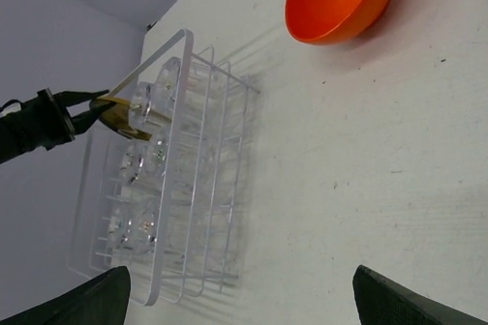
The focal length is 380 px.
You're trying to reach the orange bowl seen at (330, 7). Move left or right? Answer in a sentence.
It's right for the orange bowl.

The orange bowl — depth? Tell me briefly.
35.8 centimeters or so.

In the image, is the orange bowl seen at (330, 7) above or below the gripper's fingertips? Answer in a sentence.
The orange bowl seen at (330, 7) appears above the gripper's fingertips in the image.

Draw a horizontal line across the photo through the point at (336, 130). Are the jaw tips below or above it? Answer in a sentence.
The jaw tips appear below the point at (336, 130) in the photo.

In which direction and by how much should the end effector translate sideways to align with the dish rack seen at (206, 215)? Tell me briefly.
5.0 centimeters to the left, more or less.

